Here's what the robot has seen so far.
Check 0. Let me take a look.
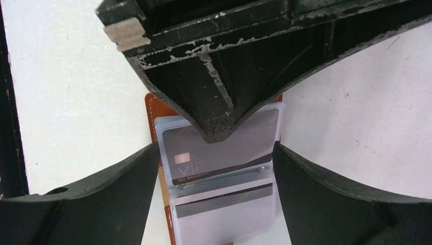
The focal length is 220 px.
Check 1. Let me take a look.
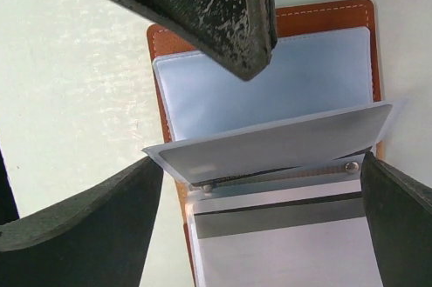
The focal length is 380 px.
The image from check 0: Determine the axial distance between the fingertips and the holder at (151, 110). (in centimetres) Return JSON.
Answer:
{"value_cm": 2.2}
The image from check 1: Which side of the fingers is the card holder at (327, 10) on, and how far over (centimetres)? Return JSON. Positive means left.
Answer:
{"left_cm": -3.0}
